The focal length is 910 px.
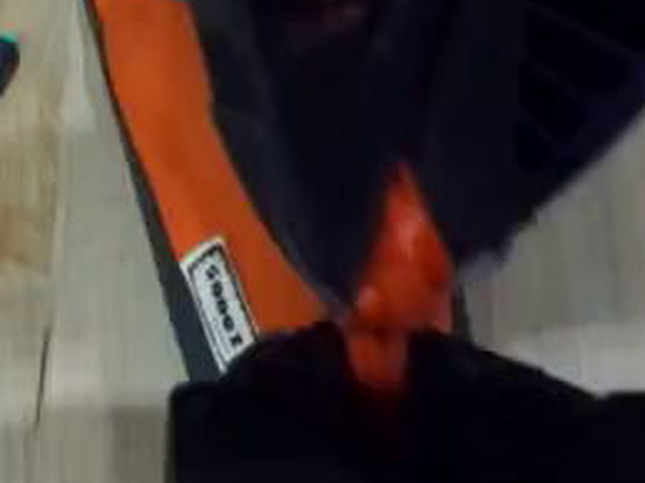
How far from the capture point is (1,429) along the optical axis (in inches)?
10.28

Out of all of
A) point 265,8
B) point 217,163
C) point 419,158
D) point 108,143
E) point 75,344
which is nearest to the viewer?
point 265,8

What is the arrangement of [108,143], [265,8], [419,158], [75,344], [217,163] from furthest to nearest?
[108,143], [75,344], [217,163], [419,158], [265,8]

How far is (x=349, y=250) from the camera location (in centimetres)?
16.1

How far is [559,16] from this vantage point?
152mm

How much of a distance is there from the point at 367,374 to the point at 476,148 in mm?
52

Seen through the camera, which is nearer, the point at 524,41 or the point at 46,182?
the point at 524,41

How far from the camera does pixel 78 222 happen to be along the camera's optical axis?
284 mm

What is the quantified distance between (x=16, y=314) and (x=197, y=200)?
8.9 cm

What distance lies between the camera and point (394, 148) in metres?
0.148

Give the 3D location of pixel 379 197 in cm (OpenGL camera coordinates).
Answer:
(0.9, 0.7, -15.1)

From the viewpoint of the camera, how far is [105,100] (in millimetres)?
298

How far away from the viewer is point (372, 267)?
0.174 meters

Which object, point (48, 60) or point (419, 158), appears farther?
point (48, 60)

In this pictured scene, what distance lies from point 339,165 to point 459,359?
0.058 metres

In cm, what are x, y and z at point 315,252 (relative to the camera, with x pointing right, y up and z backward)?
(-0.2, -0.2, -15.7)

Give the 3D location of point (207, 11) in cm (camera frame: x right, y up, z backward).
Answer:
(-1.6, 3.2, -12.7)

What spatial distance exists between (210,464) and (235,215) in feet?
0.279

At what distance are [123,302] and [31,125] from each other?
0.228ft

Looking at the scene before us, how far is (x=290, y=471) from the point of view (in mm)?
144

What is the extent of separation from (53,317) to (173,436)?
13.7 centimetres

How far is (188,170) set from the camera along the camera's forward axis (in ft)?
0.725

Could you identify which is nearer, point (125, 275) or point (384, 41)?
point (384, 41)
